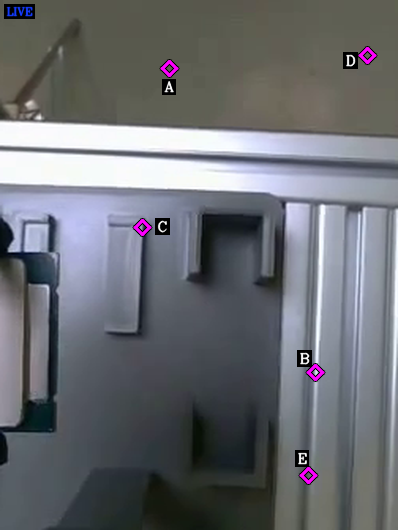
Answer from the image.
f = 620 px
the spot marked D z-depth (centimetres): 116.8
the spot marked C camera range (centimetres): 30.8
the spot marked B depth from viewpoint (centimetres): 31.4
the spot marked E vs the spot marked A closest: spot marked E
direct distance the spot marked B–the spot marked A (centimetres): 93.3
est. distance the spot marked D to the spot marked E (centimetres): 102.0
